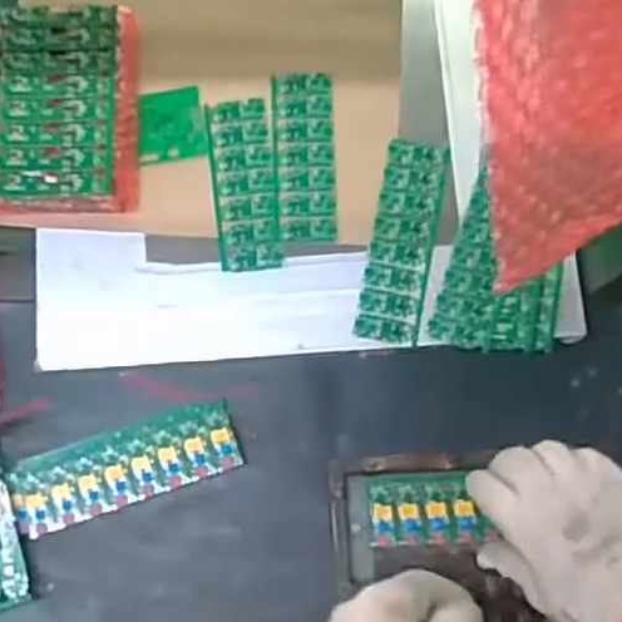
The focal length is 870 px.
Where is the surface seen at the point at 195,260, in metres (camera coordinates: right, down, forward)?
(-0.089, -0.039, 0.664)

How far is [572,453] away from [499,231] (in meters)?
0.296

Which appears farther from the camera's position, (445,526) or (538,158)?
(445,526)

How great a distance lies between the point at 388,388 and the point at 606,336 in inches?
7.09

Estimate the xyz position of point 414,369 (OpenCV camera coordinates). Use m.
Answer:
(0.077, 0.044, 0.650)

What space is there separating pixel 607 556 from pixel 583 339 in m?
0.171

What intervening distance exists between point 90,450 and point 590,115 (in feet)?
1.444

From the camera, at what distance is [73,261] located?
0.660m

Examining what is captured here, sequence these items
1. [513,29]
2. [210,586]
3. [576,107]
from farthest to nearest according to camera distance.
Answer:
1. [210,586]
2. [576,107]
3. [513,29]

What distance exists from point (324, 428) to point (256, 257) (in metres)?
0.139

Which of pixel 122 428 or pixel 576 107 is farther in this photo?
pixel 122 428

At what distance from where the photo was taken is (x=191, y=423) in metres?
0.641

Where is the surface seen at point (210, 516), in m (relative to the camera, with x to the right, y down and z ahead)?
(-0.075, 0.152, 0.634)

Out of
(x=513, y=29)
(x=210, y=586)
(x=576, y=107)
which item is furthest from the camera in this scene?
(x=210, y=586)

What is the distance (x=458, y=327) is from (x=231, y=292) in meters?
0.172

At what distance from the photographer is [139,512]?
63.0 cm

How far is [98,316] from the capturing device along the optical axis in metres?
0.649

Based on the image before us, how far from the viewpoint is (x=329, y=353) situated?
2.135 ft

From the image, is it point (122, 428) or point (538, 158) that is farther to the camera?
point (122, 428)

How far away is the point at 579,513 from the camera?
0.549 metres

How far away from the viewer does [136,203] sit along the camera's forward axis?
67.1 centimetres

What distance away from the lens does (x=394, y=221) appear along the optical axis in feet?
2.191

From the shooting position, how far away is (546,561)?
1.810ft
